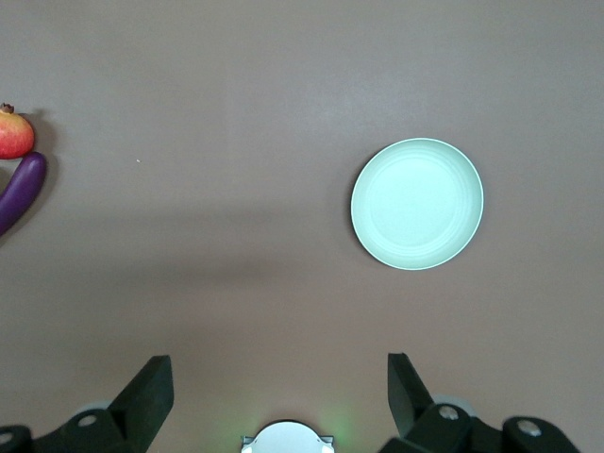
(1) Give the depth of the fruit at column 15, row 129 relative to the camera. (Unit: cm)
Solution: The depth is 55.4 cm.
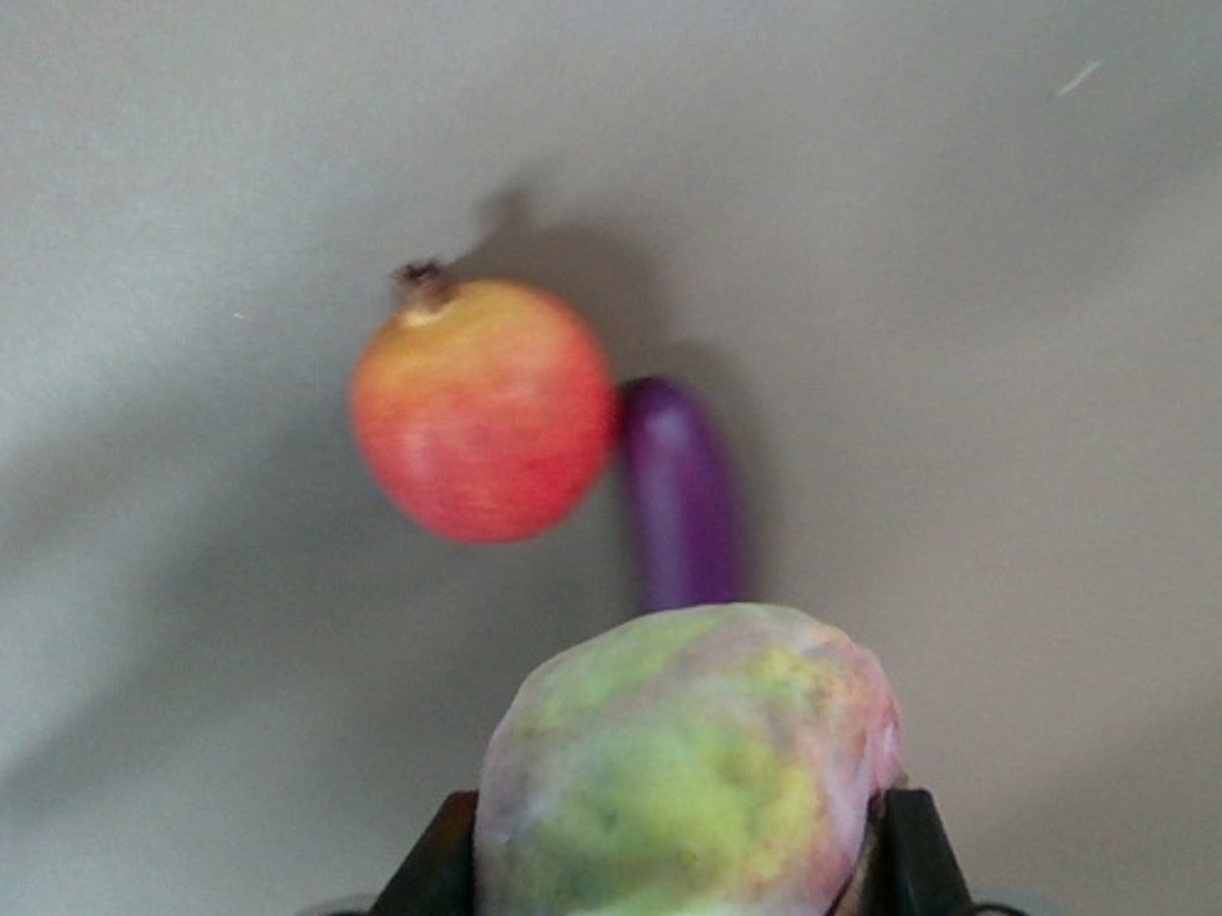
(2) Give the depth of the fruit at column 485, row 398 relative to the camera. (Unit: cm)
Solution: The depth is 25.7 cm.
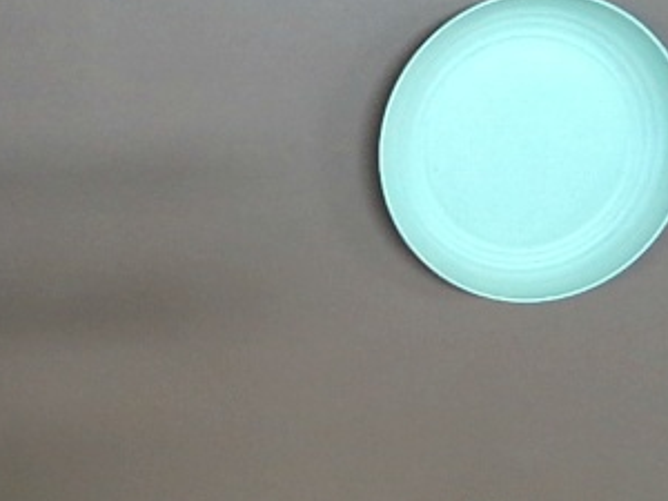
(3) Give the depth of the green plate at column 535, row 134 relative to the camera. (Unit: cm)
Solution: The depth is 62.6 cm.
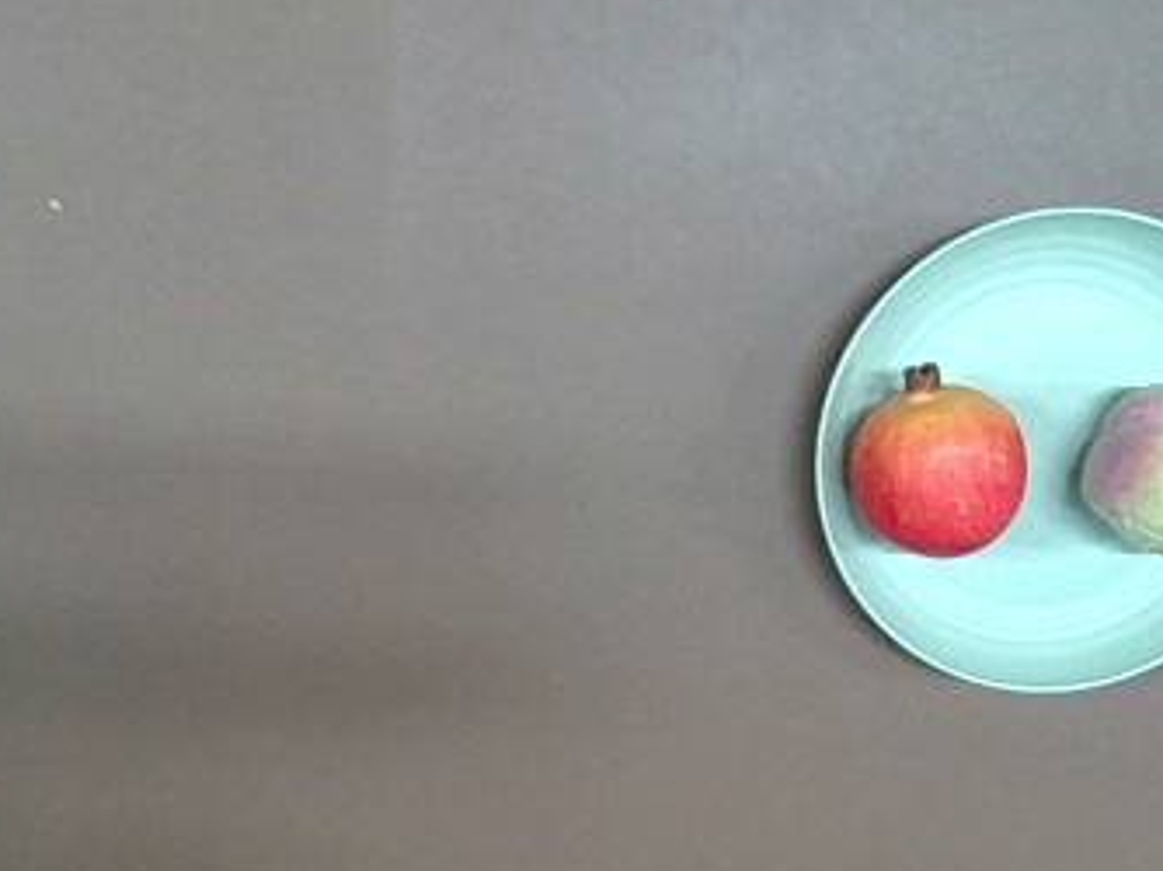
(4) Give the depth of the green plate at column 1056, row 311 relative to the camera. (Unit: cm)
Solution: The depth is 61.9 cm.
